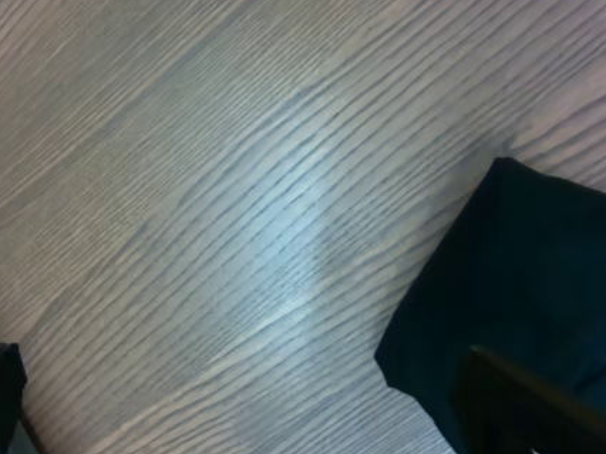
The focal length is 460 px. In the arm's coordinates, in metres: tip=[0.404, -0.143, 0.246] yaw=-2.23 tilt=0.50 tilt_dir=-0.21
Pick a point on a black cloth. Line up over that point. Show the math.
Black cloth: at (548, 285)
Going straight down, the gripper lands at: (318, 253)
Error right in the image ≈ 0.140 m
Error up in the image ≈ -0.012 m
Image right, in the arm's axes = (cos(yaw), sin(yaw)) = (cos(-2.23), sin(-2.23)) = (-0.612, -0.790)
Image up, in the arm's axes = (-sin(yaw), cos(yaw)) = (0.790, -0.612)
Move = error right × image right + error up × image up = 0.140 × (-0.612, -0.790) + (-0.012) × (0.790, -0.612) = (-0.095, -0.103) m
New position = tip + move = (0.404, -0.143) + (-0.095, -0.103) = (0.309, -0.246) m
Length of the move = √((-0.095)² + (-0.103)²) = 0.140 m
Already lined up (within 0.02 m)? 0.140 ≥ 0.02, so no
